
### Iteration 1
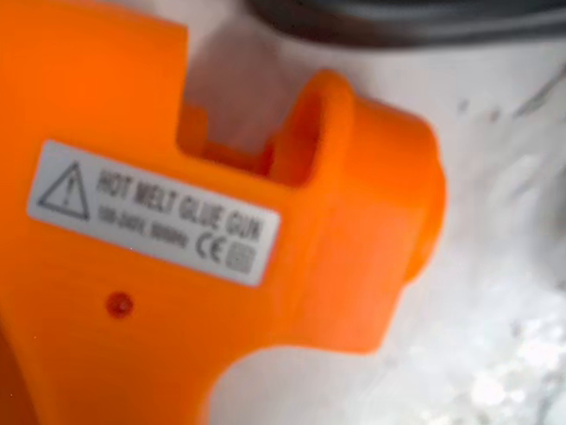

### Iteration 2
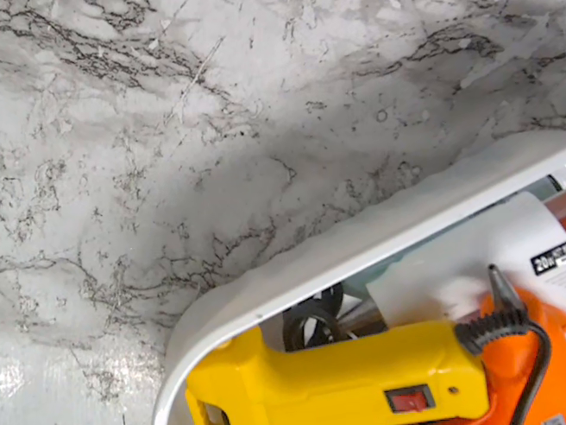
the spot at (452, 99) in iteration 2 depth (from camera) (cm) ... 29.4
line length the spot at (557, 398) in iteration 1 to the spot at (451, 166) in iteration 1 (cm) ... 3.6
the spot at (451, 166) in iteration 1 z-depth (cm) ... 8.8
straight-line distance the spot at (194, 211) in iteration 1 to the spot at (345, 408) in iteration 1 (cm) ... 4.2
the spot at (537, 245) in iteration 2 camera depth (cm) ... 25.0
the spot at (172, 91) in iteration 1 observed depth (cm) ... 6.6
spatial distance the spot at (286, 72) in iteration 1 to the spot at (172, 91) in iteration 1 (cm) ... 2.0
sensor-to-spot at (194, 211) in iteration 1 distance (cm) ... 6.7
